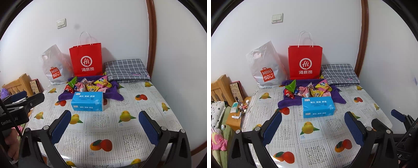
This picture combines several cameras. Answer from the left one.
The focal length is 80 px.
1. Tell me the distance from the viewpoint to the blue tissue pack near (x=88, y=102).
0.357 meters.
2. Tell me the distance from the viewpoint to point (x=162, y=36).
0.423 meters.
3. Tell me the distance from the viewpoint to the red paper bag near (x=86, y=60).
0.538 meters.
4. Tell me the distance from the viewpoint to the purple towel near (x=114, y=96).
0.438 meters.
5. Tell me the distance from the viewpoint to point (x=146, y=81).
0.574 meters.
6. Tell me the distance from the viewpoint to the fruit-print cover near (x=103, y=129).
0.302 meters.
